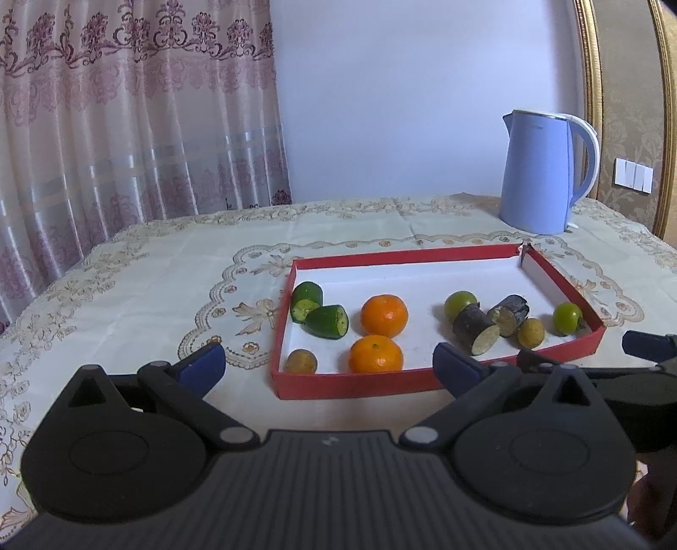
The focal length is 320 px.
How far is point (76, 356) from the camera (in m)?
0.273
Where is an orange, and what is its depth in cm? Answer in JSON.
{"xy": [372, 354], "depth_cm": 23.1}
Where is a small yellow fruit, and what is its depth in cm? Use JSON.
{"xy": [532, 333], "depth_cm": 24.2}
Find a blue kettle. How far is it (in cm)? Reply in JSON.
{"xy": [539, 193], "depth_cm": 47.4}
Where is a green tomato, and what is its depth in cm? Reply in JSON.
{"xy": [567, 314], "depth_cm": 25.0}
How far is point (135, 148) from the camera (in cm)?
76.1
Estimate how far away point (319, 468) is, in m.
0.051
